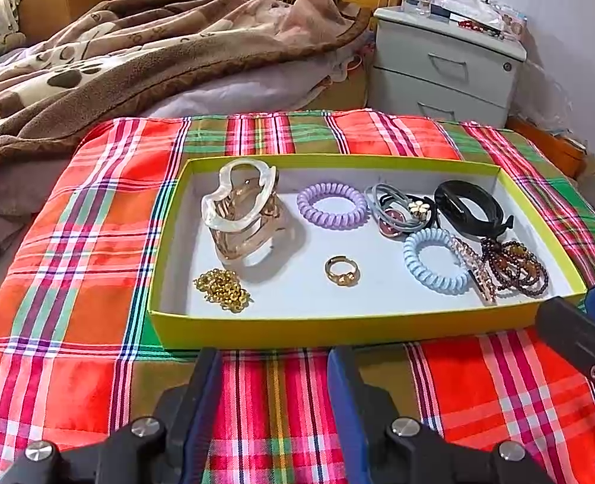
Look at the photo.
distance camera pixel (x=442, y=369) I'd say 186 mm.
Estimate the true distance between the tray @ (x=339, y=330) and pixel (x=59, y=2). It's about 2103 mm.
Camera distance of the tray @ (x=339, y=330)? The camera is 180 mm from the tray @ (x=339, y=330).
